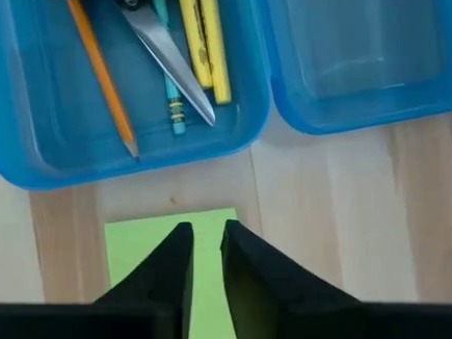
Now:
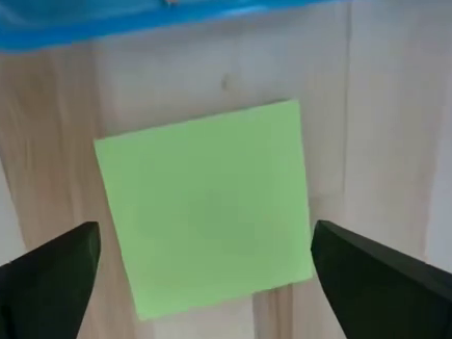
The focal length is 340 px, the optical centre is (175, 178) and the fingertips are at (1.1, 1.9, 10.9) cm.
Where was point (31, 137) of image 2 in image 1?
[56, 232]
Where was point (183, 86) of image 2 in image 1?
[147, 203]
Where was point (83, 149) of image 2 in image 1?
[86, 238]
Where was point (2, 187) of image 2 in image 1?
[34, 258]
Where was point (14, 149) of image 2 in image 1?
[44, 237]
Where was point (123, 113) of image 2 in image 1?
[111, 217]
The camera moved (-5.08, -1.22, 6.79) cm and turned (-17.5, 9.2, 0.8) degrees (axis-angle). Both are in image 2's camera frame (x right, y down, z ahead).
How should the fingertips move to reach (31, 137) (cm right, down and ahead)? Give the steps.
In image 1: (56, 232)
Lens distortion: small
Without the rotation = (56, 232) rotated by (17.5, -9.2, -0.8) degrees = (-9, 129)
Disparity in x = -9 − 31 = -40 px
Pixels from centre = -9 − 175 = -184 px
Depth = (focal length × move right − pixels from centre × move ahead) / disparity = (340 × (-5.08) − (-184) × 6.79) / (-40) = (-1727.2 − (-1249.36)) / (-40) = -477.84 / (-40) = 11.9 cm
Right of the camera = (x − centre x) × depth / focal length = (31 − 175) × 11.9 / 340 = -5.0 cm
Down from the camera = (y − centre y) × depth / focal length = (137 − 178) × 11.9 / 340 = -1.4 cm
Offset = (right, down, depth) − fingertips = (-5.0, -1.4, 11.9) − (1.1, 1.9, 10.9) = (-6.1, -3.3, 1.0) cm
Would closing now pinch that exact spot? no
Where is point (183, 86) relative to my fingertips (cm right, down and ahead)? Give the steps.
In image 1: (147, 203)
Lens distortion: small
Without the rotation = (147, 203) rotated by (17.5, -9.2, -0.8) degrees = (89, 97)
Disparity in x = 89 − 183 = -94 px
Pixels from centre = 89 − 175 = -86 px
Depth = (focal length × move right − pixels from centre × move ahead) / disparity = (340 × (-5.08) − (-86) × 6.79) / (-94) = (-1727.2 − (-583.94)) / (-94) = -1143.26 / (-94) = 12.2 cm
Right of the camera = (x − centre x) × depth / focal length = (183 − 175) × 12.2 / 340 = 0.3 cm
Down from the camera = (y − centre y) × depth / focal length = (86 − 178) × 12.2 / 340 = -3.3 cm
Offset = (right, down, depth) − fingertips = (0.3, -3.3, 12.2) − (1.1, 1.9, 10.9) = (-0.8, -5.2, 1.3) cm
Would closing now pinch that exact spot? no
